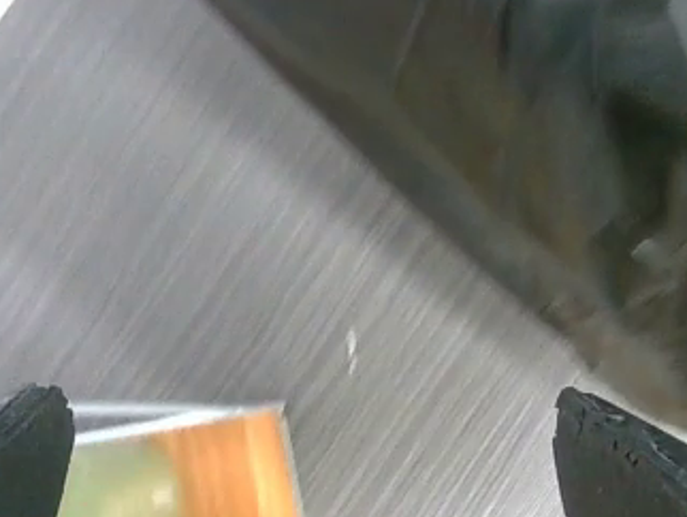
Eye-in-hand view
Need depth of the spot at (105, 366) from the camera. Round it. approx. 20 inches
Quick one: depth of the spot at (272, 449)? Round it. approx. 18 inches
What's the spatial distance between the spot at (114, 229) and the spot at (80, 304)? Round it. approx. 2 inches
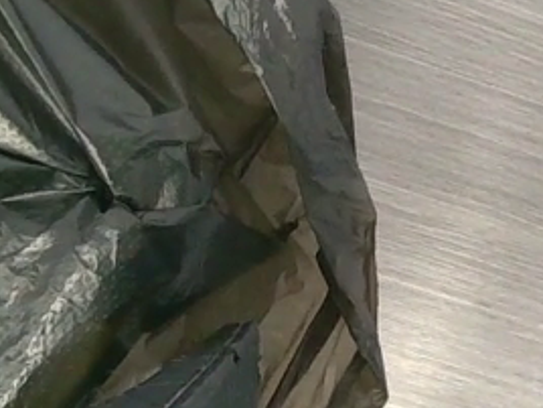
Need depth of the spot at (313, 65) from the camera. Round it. approx. 6 inches
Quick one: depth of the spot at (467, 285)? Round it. approx. 18 inches
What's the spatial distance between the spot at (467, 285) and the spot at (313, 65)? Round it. approx. 13 inches
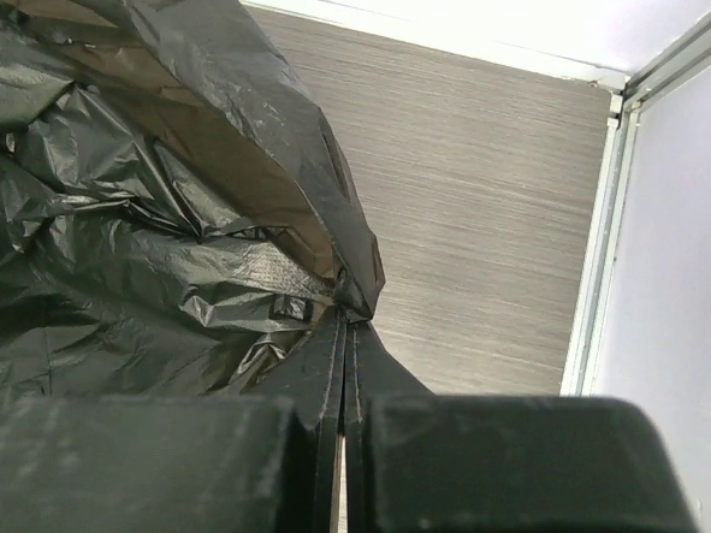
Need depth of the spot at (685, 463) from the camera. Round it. approx. 15 inches
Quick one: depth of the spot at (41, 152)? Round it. approx. 7 inches
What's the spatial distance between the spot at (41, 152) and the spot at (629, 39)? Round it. approx. 22 inches
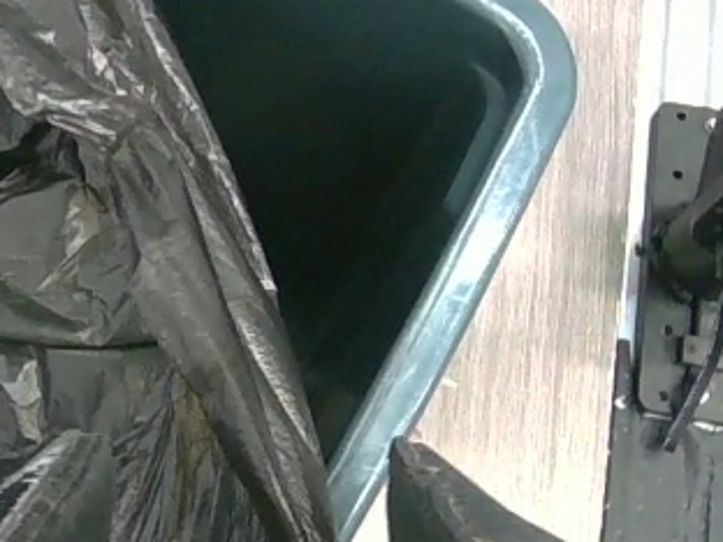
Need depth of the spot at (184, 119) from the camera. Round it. approx. 6 inches
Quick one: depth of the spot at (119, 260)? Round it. approx. 8 inches
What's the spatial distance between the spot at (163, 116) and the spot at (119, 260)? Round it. approx. 2 inches
